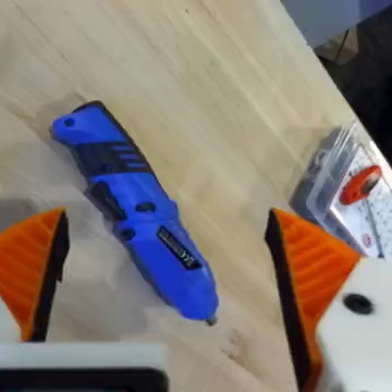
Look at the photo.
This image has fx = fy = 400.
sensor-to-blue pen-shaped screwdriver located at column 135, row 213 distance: 298 mm.
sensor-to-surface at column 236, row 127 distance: 419 mm.
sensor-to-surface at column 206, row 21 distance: 395 mm.
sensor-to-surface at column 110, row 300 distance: 326 mm.
